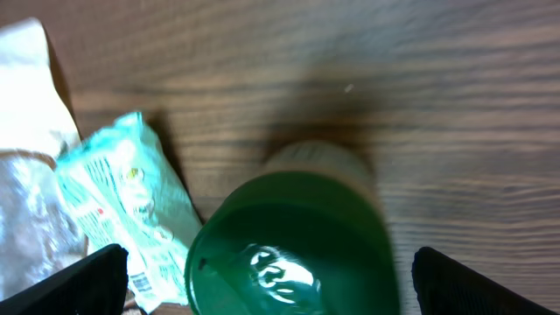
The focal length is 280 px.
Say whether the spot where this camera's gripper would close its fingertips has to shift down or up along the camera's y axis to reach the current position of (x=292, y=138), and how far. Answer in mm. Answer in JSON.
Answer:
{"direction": "up", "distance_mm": 44}

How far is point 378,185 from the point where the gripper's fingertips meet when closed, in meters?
0.081

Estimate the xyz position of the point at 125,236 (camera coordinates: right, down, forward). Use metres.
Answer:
(-0.092, 0.049, 0.171)

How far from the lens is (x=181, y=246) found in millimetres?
160

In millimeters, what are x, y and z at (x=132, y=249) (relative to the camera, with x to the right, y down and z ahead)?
(-90, 59, 176)

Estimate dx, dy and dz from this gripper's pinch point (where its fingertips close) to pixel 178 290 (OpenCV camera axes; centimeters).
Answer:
(-6.2, 5.0, 8.3)

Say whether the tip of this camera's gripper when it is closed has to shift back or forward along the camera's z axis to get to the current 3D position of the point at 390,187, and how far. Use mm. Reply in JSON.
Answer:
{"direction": "forward", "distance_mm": 56}

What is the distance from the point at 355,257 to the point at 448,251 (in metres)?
0.108

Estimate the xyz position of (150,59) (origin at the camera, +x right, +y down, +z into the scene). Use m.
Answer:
(-0.074, -0.056, 0.164)

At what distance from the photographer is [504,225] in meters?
0.142

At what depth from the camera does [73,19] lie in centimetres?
16.9

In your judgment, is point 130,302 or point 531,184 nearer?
point 531,184

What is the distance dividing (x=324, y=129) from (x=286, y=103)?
24mm

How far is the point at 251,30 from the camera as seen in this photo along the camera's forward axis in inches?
5.80

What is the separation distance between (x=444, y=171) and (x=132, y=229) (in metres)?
0.172

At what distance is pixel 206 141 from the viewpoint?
0.551ft

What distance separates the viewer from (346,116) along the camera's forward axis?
147mm

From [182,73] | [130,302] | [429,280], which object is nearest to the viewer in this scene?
[429,280]

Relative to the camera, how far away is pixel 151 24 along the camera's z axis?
0.159 metres

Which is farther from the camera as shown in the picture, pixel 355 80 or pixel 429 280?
pixel 355 80

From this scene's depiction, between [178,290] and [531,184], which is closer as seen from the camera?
[531,184]

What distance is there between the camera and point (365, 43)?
0.137 m

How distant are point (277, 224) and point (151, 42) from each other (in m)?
0.139

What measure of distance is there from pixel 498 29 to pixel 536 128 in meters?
0.049

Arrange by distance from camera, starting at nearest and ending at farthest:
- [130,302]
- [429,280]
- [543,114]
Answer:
[429,280] < [543,114] < [130,302]

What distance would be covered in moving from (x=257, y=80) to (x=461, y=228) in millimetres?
133

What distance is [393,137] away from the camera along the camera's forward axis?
14.4cm
